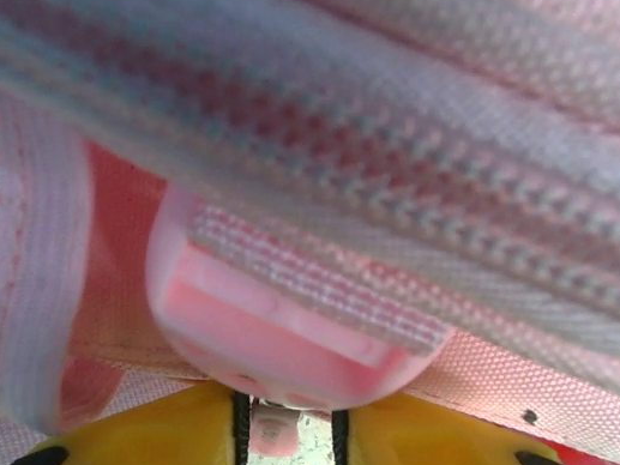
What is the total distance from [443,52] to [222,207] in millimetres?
32

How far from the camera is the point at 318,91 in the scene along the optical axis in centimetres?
5.1

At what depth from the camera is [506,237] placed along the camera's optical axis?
54mm

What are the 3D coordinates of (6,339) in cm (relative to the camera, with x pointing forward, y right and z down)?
(6.3, -4.3, 1.5)

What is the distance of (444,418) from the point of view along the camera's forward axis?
7.3cm

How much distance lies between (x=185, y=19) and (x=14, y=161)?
0.100 ft

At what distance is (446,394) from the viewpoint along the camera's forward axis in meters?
0.079

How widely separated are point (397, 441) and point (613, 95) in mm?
53

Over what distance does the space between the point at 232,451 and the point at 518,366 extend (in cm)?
4.6

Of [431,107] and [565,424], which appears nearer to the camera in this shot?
[431,107]

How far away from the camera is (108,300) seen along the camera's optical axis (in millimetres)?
71

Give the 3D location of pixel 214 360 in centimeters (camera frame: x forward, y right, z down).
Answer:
(6.5, -1.4, 1.8)

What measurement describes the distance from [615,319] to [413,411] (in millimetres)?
32

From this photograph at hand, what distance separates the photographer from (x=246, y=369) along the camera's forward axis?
6.5cm

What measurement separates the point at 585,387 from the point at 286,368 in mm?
46

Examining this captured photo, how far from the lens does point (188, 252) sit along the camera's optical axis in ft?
0.194

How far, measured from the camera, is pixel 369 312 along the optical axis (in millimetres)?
59

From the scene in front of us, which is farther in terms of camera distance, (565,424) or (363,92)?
(565,424)

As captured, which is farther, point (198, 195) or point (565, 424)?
point (565, 424)

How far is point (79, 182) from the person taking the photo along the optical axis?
60mm

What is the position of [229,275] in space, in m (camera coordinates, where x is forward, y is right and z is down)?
(0.060, -0.010, 0.005)
